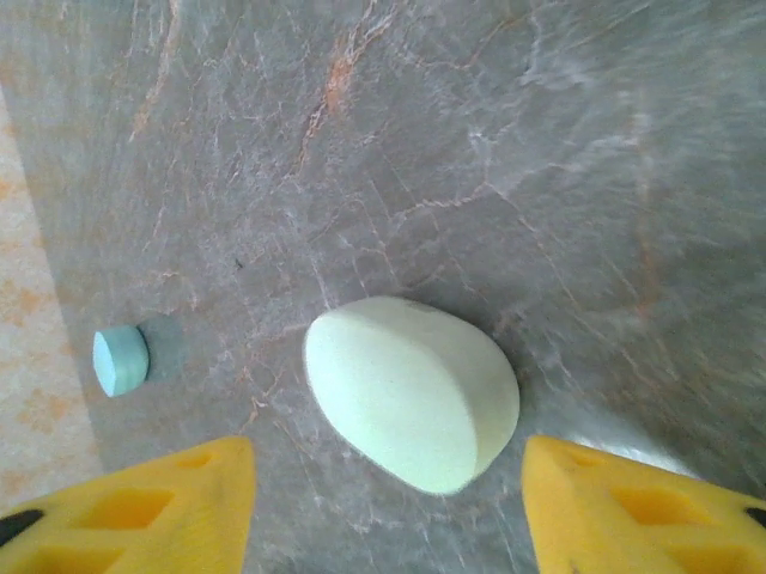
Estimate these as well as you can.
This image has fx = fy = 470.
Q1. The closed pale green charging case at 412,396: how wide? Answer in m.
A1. Approximately 0.055 meters.

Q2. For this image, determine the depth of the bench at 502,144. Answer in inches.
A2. Approximately 4.1 inches.

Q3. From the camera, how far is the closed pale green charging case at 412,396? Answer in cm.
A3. Approximately 10.5 centimeters.

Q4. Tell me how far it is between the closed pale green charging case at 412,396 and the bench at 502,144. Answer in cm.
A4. Approximately 6.0 centimeters.

